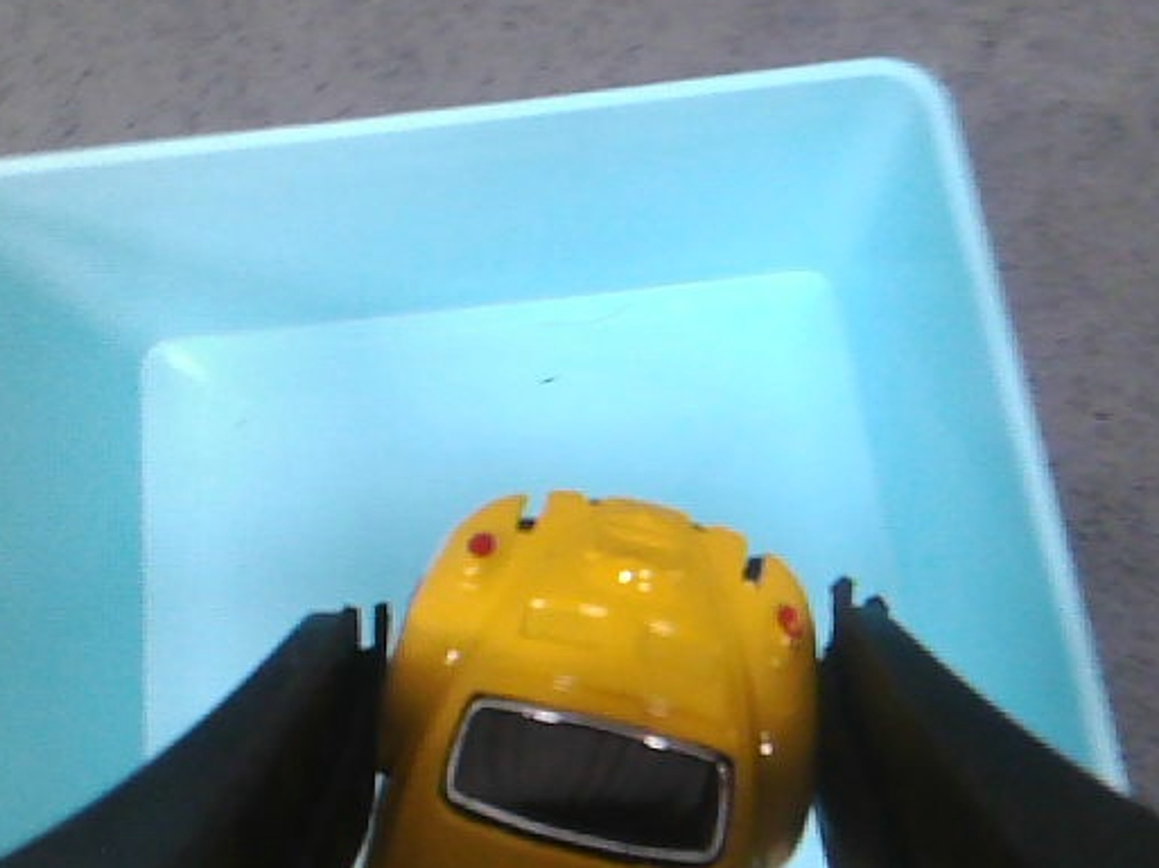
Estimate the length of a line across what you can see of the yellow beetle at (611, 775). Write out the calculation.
Actual span ~ 4.2 cm
Endpoints: (384, 744), (807, 802)
Apparent span = sqrt((807 - 384)**2 + (802 - 744)**2) = 427 px
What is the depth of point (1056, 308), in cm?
34.8
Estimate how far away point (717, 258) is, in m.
0.337
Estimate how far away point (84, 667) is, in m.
0.294
